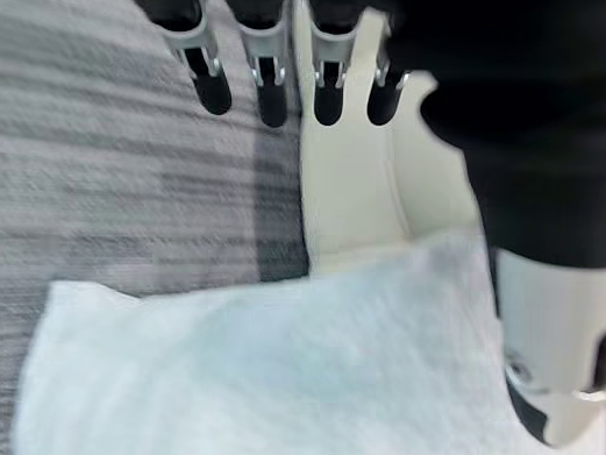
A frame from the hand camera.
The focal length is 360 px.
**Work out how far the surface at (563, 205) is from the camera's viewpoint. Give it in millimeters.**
approximately 65 mm

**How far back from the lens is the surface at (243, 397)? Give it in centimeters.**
approximately 22.5 cm

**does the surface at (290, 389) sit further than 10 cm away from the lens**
yes

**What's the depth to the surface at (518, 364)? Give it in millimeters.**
approximately 109 mm

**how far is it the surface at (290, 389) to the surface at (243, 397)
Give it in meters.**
approximately 0.031 m

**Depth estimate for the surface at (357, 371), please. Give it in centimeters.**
approximately 20.9 cm

